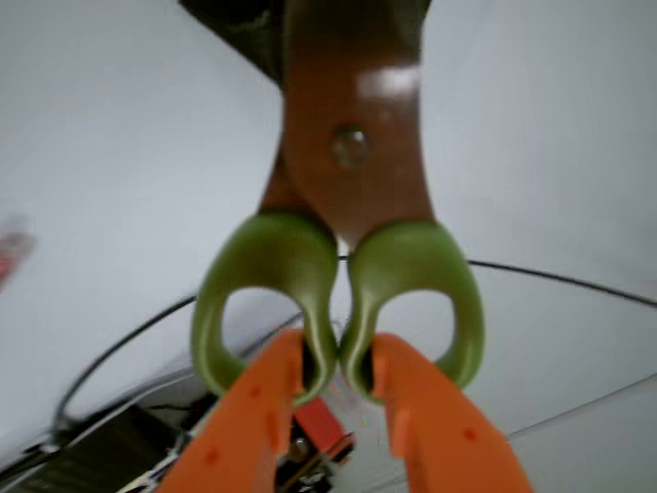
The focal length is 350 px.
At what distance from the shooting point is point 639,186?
347mm

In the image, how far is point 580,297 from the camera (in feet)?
1.438

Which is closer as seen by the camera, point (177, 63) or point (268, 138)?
point (177, 63)

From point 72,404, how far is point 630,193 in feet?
2.079

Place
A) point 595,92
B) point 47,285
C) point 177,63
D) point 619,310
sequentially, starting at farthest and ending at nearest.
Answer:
point 619,310 → point 595,92 → point 47,285 → point 177,63

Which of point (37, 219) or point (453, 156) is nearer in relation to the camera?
point (37, 219)

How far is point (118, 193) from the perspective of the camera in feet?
0.798

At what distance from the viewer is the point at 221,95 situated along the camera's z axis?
243 mm

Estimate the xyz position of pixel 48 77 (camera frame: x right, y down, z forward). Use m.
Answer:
(-0.145, -0.087, 0.172)

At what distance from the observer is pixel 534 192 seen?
0.419m

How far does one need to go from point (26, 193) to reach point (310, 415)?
3.033 feet

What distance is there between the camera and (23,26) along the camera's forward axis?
0.495 ft

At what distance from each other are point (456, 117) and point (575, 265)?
0.231 meters

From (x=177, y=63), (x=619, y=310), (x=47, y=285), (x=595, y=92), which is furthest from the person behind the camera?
(x=619, y=310)

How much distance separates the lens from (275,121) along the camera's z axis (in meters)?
0.294

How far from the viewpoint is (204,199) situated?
30.2 cm

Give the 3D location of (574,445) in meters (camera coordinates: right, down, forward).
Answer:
(0.359, 0.295, 0.534)

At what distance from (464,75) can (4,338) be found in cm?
51.2

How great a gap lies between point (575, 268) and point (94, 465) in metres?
0.683

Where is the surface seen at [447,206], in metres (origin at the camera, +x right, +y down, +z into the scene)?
(0.156, -0.067, 0.509)

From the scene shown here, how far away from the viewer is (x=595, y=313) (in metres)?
0.433

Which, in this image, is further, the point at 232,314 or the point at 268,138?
the point at 232,314

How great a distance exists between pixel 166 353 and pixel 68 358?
0.126 meters
